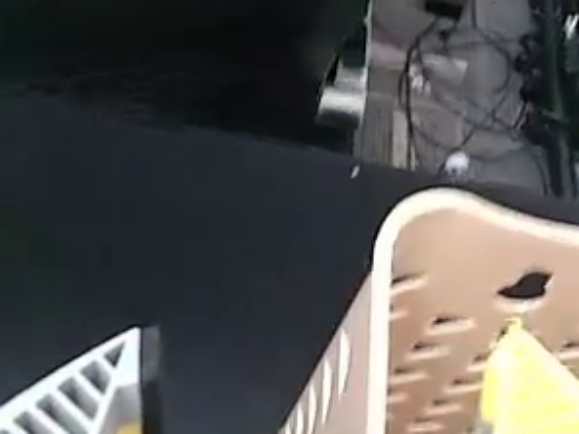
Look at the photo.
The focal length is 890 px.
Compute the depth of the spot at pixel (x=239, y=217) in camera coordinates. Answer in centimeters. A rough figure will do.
34 centimeters
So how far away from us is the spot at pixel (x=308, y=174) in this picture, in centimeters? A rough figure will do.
36 centimeters
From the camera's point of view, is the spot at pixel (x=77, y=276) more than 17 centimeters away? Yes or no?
yes
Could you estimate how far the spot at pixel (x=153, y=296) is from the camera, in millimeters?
321 millimeters
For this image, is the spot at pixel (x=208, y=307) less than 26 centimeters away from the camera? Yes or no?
no
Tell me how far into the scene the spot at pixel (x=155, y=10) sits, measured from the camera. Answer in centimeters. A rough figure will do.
35 centimeters
